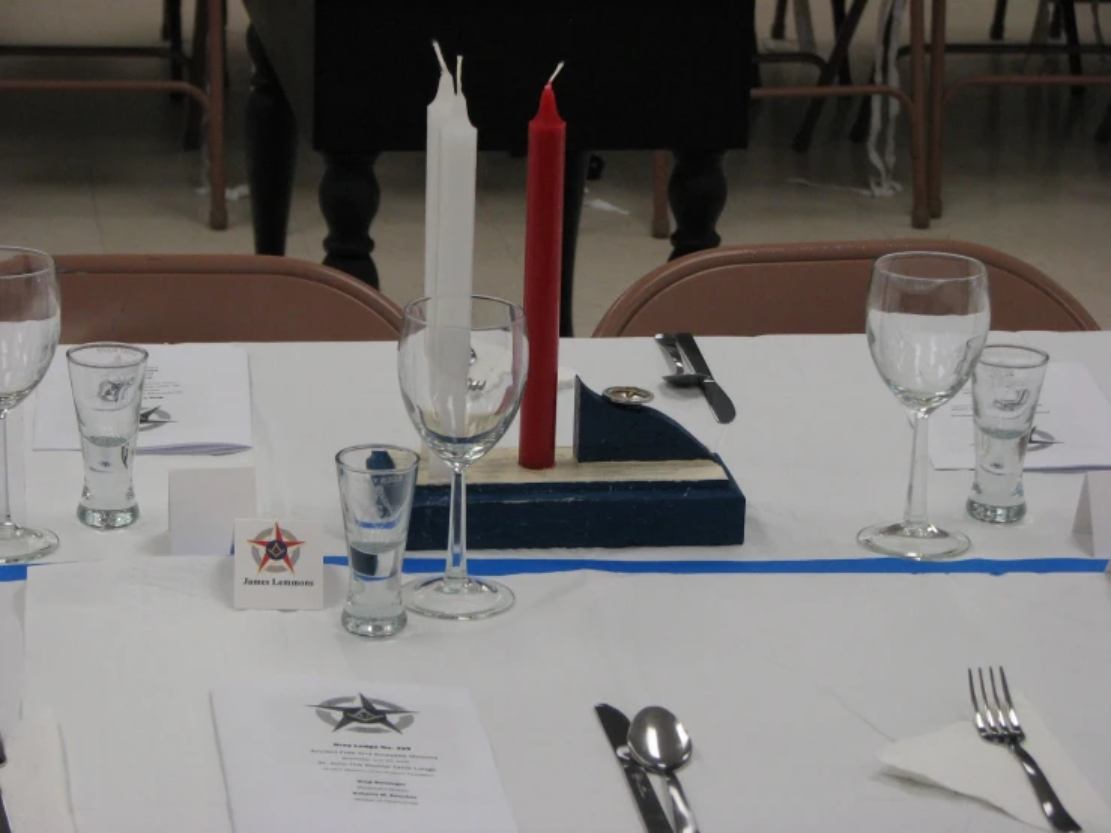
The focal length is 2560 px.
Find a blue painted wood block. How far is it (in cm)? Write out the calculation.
Location: (596, 490)
Endpoints: (415, 508), (731, 475)
Apparent size = √((731 − 415)² + (508 − 475)²) = 318 px
True size ≈ 19.4 cm
Depth = focal length × true size ÷ apparent size = 2560 × 19.4 ÷ 318 = 156.2 cm
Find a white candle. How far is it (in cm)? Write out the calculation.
Location: (454, 263)
Endpoints: (448, 432), (460, 59)
Apparent size = √((460 − 448)² + (432 − 59)²) = 373 px
True size ≈ 21.3 cm
Depth = focal length × true size ÷ apparent size = 2560 × 21.3 ÷ 373 = 146.2 cm
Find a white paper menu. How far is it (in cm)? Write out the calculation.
Location: (170, 402)
Endpoints: (35, 414), (250, 394)
Apparent size = √((250 − 35)² + (414 − 394)²) = 216 px
True size ≈ 14.9 cm
Depth = focal length × true size ÷ apparent size = 2560 × 14.9 ÷ 216 = 176.6 cm
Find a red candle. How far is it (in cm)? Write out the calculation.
Location: (541, 280)
Endpoints: (538, 466), (557, 69)
Apparent size = √((557 − 538)² + (466 − 69)²) = 397 px
True size ≈ 24.0 cm
Depth = focal length × true size ÷ apparent size = 2560 × 24.0 ÷ 397 = 154.8 cm
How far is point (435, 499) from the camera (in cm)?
154.9
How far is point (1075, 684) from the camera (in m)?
1.41
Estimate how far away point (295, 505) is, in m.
1.63
